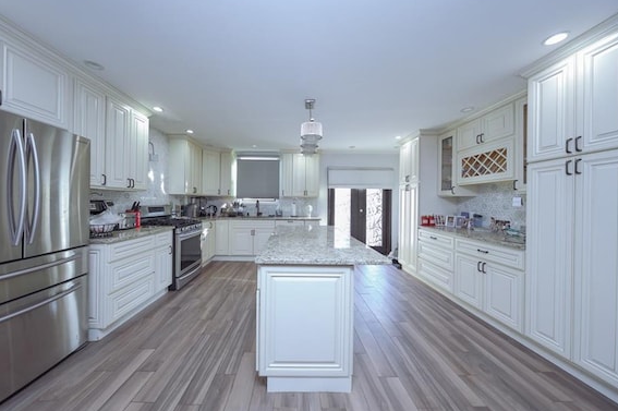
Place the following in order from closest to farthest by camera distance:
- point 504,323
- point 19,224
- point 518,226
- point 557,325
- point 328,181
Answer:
1. point 19,224
2. point 557,325
3. point 504,323
4. point 518,226
5. point 328,181

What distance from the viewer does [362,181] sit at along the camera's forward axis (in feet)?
19.8

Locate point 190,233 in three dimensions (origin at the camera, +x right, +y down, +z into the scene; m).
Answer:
(-1.74, 0.41, 3.85)

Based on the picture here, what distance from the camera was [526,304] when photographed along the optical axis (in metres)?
2.39

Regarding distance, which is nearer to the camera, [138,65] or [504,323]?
[138,65]

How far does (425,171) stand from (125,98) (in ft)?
13.6

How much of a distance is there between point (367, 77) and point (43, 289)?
293 centimetres

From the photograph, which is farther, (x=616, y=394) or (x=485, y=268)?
(x=485, y=268)

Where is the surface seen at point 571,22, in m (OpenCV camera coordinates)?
(1.64, -1.15, 1.78)

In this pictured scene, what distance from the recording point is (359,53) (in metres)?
2.04

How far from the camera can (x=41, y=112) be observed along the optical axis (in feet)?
6.22

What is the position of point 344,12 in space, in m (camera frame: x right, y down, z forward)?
(0.21, -1.14, 1.60)

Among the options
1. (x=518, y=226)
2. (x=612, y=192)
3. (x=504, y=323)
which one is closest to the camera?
(x=612, y=192)

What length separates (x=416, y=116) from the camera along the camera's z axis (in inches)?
140

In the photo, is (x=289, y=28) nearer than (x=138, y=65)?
Yes

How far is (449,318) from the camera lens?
116 inches

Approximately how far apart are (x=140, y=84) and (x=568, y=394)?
4.15m

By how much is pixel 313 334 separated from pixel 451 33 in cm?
215

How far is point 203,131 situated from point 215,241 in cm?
218

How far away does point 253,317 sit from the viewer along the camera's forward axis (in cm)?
280

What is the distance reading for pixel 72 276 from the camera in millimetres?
1943

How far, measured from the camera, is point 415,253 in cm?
437

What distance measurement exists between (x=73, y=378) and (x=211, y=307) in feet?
4.48
